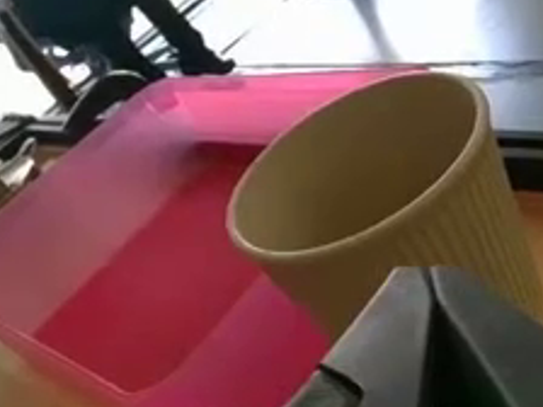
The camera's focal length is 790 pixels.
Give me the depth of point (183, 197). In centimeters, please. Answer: 52.9 centimeters.
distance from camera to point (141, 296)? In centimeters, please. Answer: 45.4 centimeters.
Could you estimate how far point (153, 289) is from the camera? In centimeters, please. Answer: 45.5 centimeters.
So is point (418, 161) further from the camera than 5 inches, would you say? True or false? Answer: True.
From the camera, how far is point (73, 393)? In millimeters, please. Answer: 415 millimeters.
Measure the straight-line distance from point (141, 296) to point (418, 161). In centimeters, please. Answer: 23.9 centimeters.
